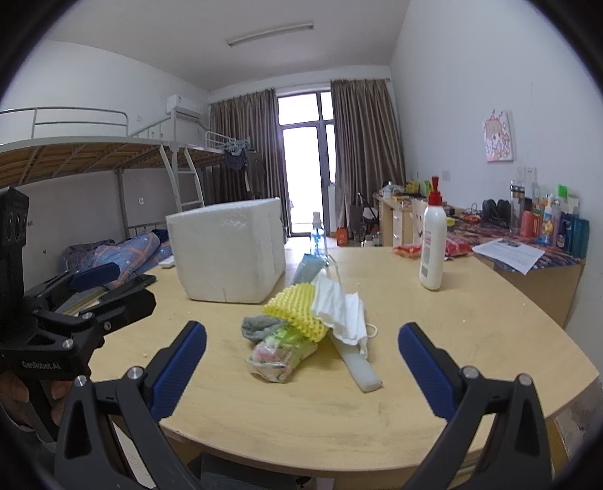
Is the surface at <319, 153> nearer the camera than the surface at <382, 384> is? Answer yes or no. No.
depth from camera for the white foam strip at <358, 364>
Use a full sentence. The image puts the white foam strip at <358, 364> at a depth of 0.22 meters.
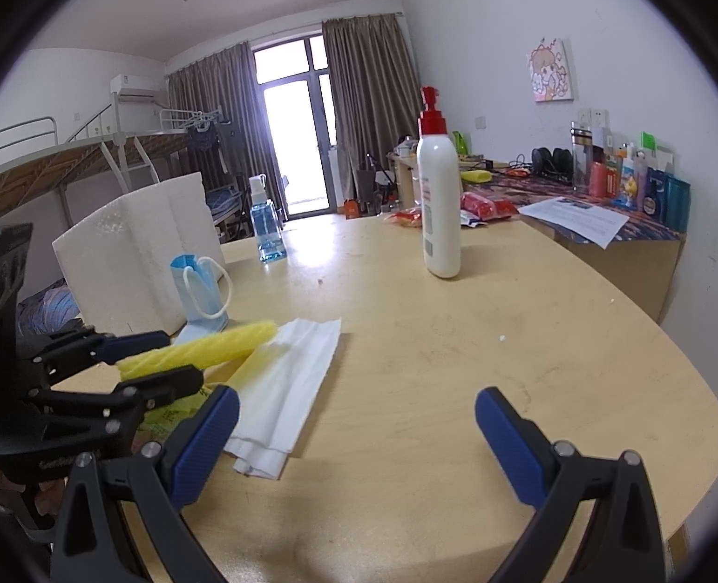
Is the blue spray bottle at <266, 227> nearer the camera than the folded white tissue at <287, 385> is? Answer yes or no. No.
depth from camera for the sponge at <203, 350>
Use a full sentence. The image puts the sponge at <203, 350> at a depth of 0.16 meters.
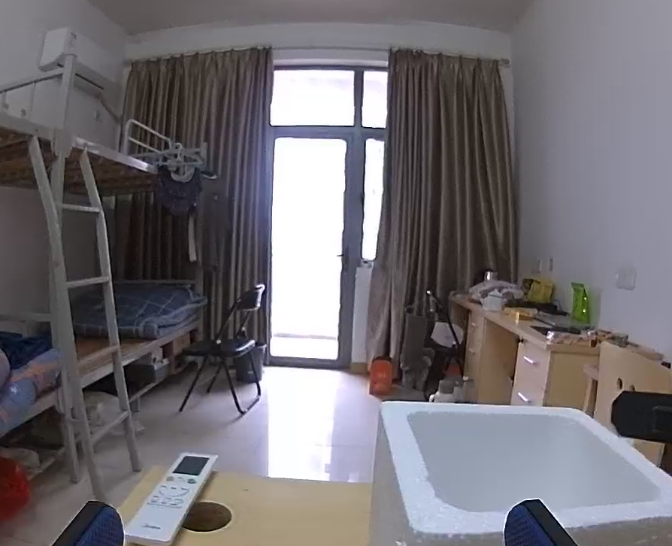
Is the white remote at <174, 500> nearer the camera than the surface at <419, 159> is? Answer yes or no. Yes.
depth from camera for the surface at <211, 120>
Use a full sentence. The image puts the surface at <211, 120> at a depth of 3.64 meters.
